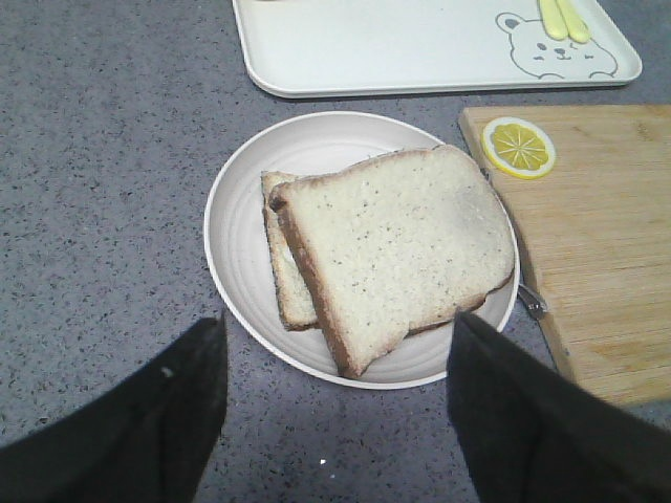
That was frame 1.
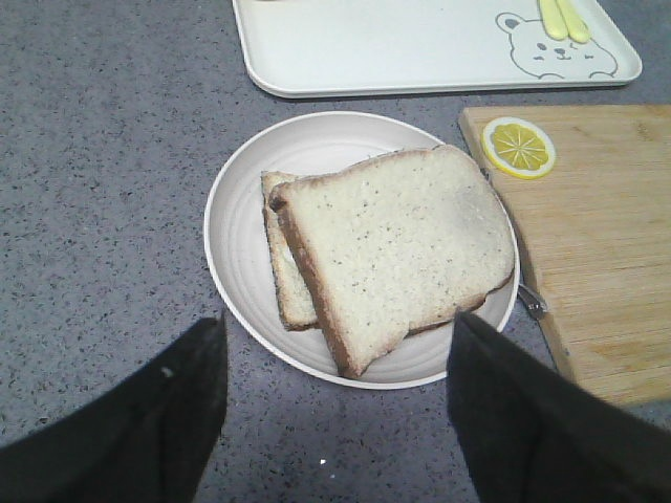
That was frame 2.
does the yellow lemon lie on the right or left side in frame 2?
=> right
